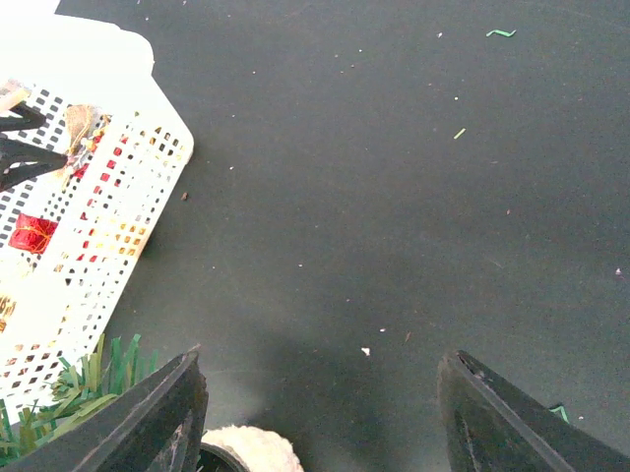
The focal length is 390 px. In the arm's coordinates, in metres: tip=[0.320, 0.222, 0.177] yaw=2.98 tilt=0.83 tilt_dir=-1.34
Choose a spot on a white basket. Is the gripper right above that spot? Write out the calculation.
White basket: pixel (108, 210)
Where the gripper would land: (421, 361)
Offset right in the image ≈ -0.214 m
Offset up in the image ≈ 0.108 m
Image right, in the arm's axes = (cos(yaw), sin(yaw)) = (cos(2.98), sin(2.98)) = (-0.987, 0.161)
Image up, in the arm's axes = (-sin(yaw), cos(yaw)) = (-0.161, -0.987)
Move = offset right × image right + offset up × image up = -0.214 × (-0.987, 0.161) + 0.108 × (-0.161, -0.987) = (0.194, -0.141) m
Target = tip + move = (0.320, 0.222) + (0.194, -0.141) = (0.514, 0.081) m
Distance to move = √(0.194² + (-0.141)²) = 0.240 m
Lined up (within 0.02 m)? 0.240 ≥ 0.02, so no
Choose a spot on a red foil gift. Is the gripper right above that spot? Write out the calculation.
Red foil gift: pixel (33, 231)
Where the gripper would land: (421, 361)
Offset right in the image ≈ -0.366 m
Offset up in the image ≈ 0.121 m
Image right, in the arm's axes = (cos(yaw), sin(yaw)) = (cos(2.98), sin(2.98)) = (-0.987, 0.161)
Image up, in the arm's axes = (-sin(yaw), cos(yaw)) = (-0.161, -0.987)
Move = offset right × image right + offset up × image up = -0.366 × (-0.987, 0.161) + 0.121 × (-0.161, -0.987) = (0.342, -0.178) m
Target = tip + move = (0.320, 0.222) + (0.342, -0.178) = (0.662, 0.044) m
Distance to move = √(0.342² + (-0.178)²) = 0.386 m
Lined up (within 0.02 m)? 0.386 ≥ 0.02, so no
